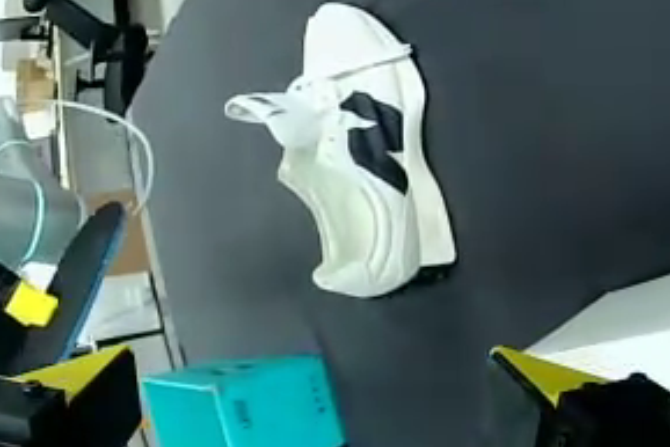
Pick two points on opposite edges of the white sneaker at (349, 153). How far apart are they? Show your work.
True size ≈ 14.2 cm
Edges: (285, 187), (423, 115)
Size in pixels = √((423 - 285)² + (187 - 115)²) = 156 px
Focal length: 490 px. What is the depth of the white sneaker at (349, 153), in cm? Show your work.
Distance from the camera = focal length × true size / size in pixels = 490 × 14.2 / 156 = 44.6 cm
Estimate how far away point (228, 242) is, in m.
0.805
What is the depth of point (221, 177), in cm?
80.8
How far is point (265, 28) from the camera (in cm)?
66.3
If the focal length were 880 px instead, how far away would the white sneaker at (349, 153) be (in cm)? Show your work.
Distance from the camera = focal length × true size / size in pixels = 880 × 14.2 / 156 = 80.1 cm
